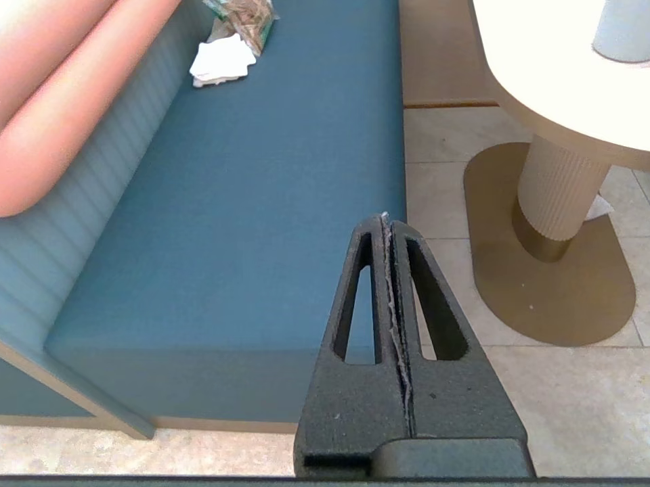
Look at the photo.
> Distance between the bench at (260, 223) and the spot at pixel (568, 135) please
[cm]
Around 45.8 cm, point to point.
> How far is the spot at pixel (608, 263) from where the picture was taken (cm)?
Approximately 105.7 cm.
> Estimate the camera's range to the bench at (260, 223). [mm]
It's about 680 mm away.
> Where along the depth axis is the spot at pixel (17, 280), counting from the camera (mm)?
565 mm or so.
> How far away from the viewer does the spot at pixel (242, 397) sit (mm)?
706 mm, roughly.
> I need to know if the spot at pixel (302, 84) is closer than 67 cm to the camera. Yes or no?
No.
